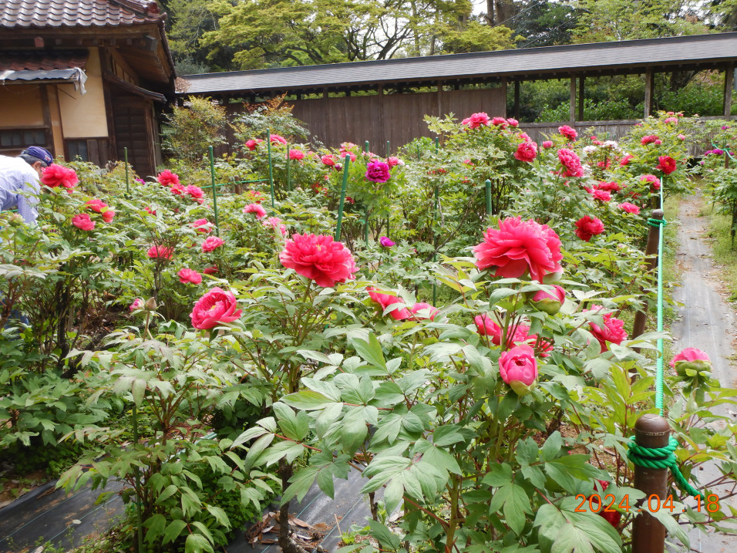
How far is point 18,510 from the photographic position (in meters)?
2.19

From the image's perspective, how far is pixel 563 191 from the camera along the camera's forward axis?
3.41 metres

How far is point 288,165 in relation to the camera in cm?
429

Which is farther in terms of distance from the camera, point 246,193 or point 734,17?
point 734,17

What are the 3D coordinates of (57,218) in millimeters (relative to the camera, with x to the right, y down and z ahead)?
(-1439, -267, 2478)

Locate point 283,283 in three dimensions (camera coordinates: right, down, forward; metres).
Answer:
(-0.25, 0.02, 1.60)

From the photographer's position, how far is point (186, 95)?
14.3 m

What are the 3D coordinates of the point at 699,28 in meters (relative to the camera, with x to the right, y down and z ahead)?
(12.27, -9.17, 19.84)

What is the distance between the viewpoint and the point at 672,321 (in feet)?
14.4

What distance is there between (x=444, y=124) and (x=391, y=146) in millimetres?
10177

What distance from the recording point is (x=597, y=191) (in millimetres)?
3584

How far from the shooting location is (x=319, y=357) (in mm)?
1229

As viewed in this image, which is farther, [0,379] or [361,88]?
[361,88]

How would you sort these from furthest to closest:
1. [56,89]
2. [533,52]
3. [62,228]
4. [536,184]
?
[533,52] → [56,89] → [536,184] → [62,228]

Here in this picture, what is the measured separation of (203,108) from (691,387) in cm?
1197

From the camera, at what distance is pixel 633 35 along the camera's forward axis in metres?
19.9

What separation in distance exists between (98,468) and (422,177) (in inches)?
126

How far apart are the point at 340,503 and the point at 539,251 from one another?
1605mm

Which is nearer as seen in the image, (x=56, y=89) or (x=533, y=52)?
(x=56, y=89)

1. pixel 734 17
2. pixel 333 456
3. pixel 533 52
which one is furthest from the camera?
pixel 734 17

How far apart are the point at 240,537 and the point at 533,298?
4.94 ft

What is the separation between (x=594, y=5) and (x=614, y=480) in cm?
2277

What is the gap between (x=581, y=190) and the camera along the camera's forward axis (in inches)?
136
